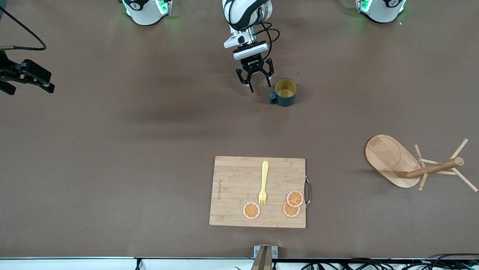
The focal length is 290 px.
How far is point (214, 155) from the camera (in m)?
1.080
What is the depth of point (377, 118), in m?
1.117
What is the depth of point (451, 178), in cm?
102.8
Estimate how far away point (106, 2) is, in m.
1.342
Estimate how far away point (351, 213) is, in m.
1.001
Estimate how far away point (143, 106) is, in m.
1.160
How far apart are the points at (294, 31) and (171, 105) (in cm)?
60.5
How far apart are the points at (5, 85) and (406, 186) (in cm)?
118.8
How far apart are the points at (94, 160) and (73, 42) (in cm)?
55.5
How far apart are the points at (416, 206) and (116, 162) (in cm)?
109.2
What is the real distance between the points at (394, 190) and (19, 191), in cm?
134.1
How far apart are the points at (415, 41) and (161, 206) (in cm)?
121.3
